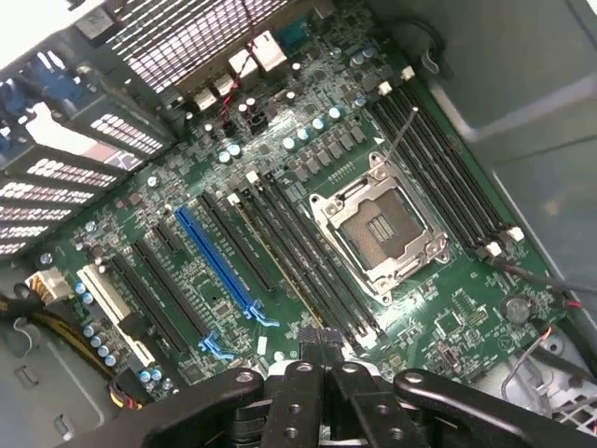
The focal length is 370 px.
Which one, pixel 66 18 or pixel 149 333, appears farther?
pixel 149 333

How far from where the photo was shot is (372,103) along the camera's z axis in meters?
0.27

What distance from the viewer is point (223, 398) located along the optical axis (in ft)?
0.30

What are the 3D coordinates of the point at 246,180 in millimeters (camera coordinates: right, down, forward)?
(-38, -36, 277)

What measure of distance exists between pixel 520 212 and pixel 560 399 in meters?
0.17

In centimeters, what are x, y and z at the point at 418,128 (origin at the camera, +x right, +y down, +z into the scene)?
(9.1, -7.6, 27.7)

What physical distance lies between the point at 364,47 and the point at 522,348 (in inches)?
10.51

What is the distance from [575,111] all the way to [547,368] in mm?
229

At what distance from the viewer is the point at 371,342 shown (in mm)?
278

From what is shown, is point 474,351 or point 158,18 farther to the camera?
point 474,351

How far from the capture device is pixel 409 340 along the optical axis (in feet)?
0.94

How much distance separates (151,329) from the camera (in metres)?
0.27

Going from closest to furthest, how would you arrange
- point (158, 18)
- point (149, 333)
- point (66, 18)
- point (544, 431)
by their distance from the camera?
point (544, 431)
point (66, 18)
point (158, 18)
point (149, 333)

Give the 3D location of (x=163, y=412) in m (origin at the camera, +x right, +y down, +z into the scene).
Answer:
(-0.031, 0.042, 0.083)

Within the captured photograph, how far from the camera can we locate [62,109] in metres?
0.17

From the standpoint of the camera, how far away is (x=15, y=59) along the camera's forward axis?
5.04 inches

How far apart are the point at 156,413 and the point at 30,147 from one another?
0.496 ft

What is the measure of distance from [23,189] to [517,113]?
287mm

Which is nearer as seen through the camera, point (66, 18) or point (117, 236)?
point (66, 18)

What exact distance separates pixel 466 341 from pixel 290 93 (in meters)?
0.23

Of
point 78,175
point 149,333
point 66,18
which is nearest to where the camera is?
point 66,18

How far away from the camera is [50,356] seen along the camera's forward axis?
0.813ft

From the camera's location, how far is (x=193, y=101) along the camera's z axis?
26.6 cm
